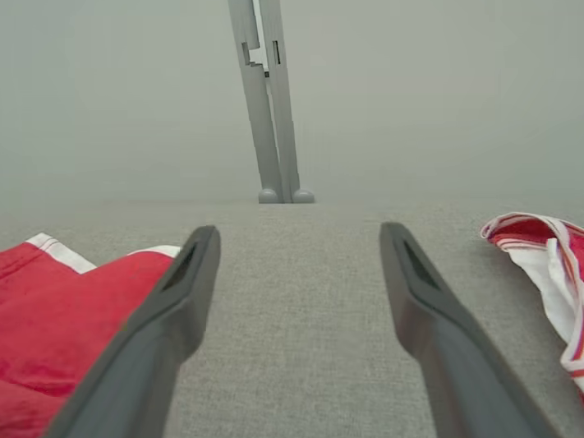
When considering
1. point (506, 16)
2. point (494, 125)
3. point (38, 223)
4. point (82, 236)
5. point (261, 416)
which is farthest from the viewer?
point (494, 125)

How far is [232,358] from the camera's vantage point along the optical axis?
260mm

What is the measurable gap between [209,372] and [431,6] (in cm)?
56.1

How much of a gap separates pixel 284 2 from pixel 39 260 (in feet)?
1.631

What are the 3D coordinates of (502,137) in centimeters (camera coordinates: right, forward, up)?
(33.3, 63.7, 12.9)

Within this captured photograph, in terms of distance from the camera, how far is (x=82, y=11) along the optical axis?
658 mm

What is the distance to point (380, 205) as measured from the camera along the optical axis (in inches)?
16.62

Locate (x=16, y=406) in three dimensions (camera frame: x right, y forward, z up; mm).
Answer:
(-128, 185, -87)

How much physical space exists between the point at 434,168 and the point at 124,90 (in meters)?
0.567

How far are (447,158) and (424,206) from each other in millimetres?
300

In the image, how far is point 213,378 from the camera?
248 millimetres

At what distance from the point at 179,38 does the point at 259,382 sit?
1.958ft

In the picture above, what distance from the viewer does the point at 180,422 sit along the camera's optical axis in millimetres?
227

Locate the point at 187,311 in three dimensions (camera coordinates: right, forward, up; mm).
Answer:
(-22, 84, -19)

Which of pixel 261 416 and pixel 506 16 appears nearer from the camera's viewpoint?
pixel 261 416

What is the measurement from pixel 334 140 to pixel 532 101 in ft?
0.999

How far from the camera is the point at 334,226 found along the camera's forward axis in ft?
1.282

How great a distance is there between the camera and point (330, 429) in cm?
21.5

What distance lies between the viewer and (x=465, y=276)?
30.6cm

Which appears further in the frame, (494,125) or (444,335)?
(494,125)

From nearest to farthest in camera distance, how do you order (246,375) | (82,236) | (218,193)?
(246,375) → (82,236) → (218,193)

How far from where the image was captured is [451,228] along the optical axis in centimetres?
36.6

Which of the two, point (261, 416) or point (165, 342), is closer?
point (165, 342)
